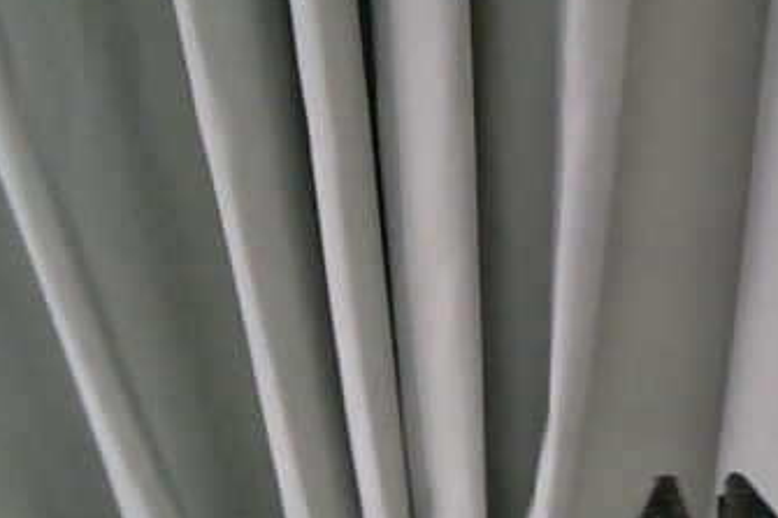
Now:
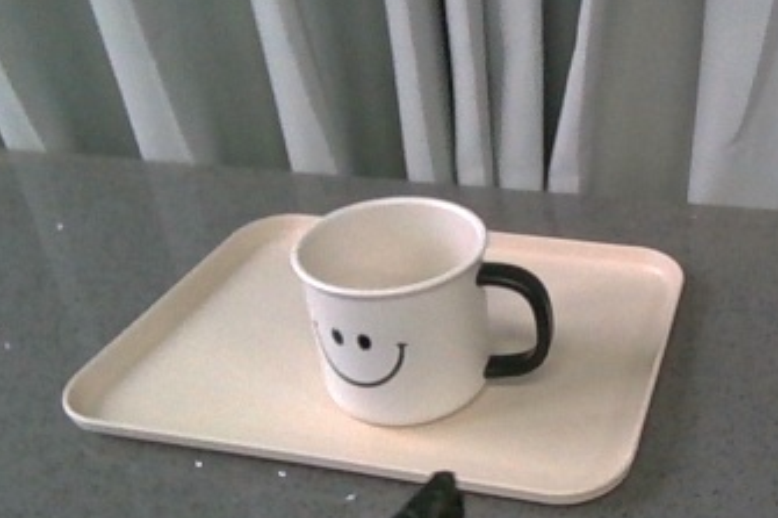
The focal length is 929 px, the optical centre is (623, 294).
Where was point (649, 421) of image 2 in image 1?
out of view
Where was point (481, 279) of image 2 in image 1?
out of view
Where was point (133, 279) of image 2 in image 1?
out of view
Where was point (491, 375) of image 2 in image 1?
out of view
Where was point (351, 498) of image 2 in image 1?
out of view
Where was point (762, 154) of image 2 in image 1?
out of view
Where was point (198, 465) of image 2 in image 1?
out of view
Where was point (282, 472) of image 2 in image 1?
out of view
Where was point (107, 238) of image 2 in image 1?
out of view
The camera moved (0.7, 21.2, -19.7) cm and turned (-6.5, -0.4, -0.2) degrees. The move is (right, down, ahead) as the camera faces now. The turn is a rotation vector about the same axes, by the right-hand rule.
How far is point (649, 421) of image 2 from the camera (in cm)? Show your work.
Match in image 1: out of view, so can't triangulate
Depth ≈ 48.0 cm
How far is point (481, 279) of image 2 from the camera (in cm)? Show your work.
Match in image 1: out of view, so can't triangulate
Depth ≈ 45.3 cm
